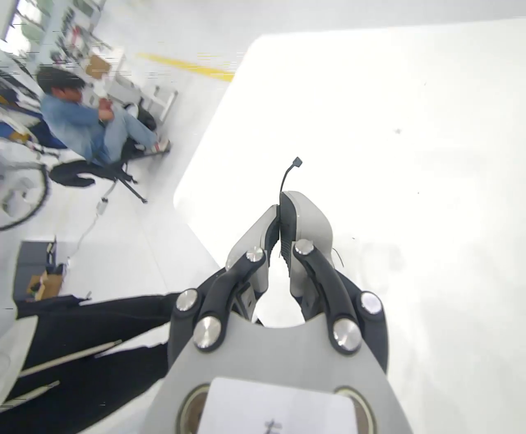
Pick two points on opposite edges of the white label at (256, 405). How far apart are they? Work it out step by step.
Real size ≈ 3.6 cm
Opposite edges: (205, 405), (353, 405)
Apparent size = 353 - 205 = 148 px
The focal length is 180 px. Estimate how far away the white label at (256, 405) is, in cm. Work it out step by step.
Distance from the camera = focal length × real size / apparent size = 180 × 3.6 / 148 = 4.4 cm
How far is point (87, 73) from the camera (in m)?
2.003
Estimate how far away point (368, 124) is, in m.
0.318
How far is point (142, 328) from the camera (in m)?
0.792
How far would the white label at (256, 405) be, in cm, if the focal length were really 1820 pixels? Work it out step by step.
Distance from the camera = focal length × real size / apparent size = 1820 × 3.6 / 148 = 44.3 cm
